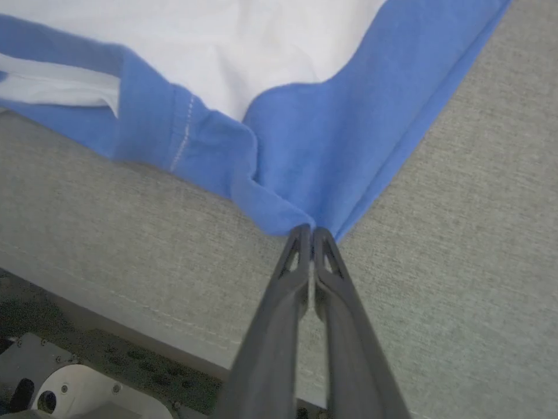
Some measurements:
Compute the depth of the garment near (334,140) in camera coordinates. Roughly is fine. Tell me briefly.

Depth: 0.12 m.

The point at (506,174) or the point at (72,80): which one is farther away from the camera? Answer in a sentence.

That's the point at (72,80).

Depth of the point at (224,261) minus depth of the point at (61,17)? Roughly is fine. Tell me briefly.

Approximately -0.02 m.

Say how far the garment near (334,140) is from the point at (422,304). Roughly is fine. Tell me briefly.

roughly 0.08 m

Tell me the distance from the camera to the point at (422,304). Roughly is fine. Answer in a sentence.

I'd estimate 0.11 m.

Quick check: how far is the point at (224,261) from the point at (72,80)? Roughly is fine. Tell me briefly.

Somewhere around 0.11 m.

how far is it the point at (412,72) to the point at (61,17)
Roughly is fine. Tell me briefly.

0.18 m or so.

